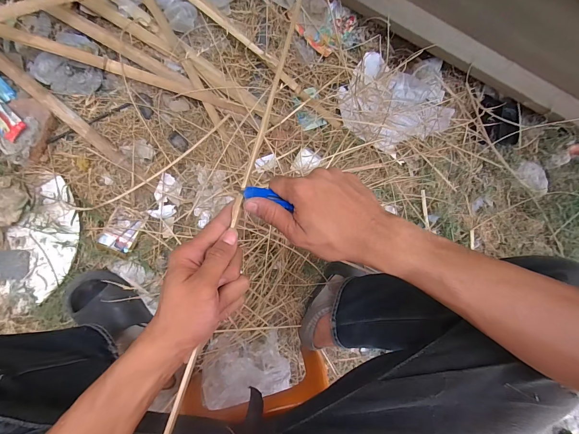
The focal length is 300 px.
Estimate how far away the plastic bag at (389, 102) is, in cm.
74.8
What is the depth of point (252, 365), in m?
0.65
